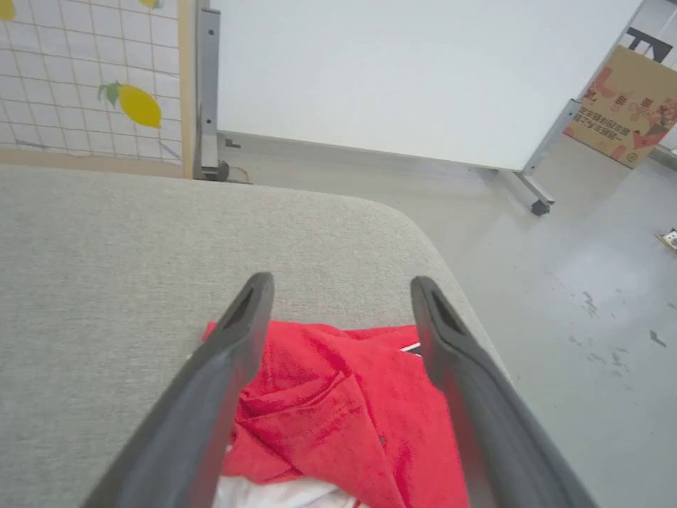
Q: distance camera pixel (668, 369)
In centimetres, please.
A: Roughly 90.5 centimetres from the viewpoint.
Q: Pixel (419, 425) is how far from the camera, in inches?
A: 8.2 inches.
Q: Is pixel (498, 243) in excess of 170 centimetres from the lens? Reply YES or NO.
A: NO
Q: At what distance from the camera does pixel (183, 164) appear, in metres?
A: The depth is 0.824 metres.
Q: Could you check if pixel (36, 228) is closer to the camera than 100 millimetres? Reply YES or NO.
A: NO
